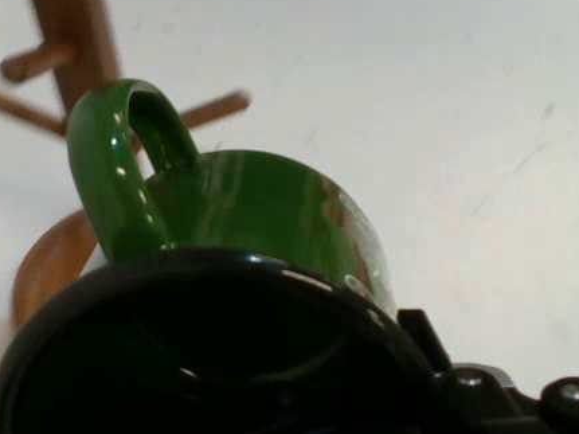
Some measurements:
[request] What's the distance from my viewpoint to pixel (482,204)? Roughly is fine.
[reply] Measured from the camera, pixel (482,204) is 52 centimetres away.
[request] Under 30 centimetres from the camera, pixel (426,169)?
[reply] no
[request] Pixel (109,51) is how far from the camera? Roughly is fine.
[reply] From the lens, pixel (109,51) is about 32 centimetres away.
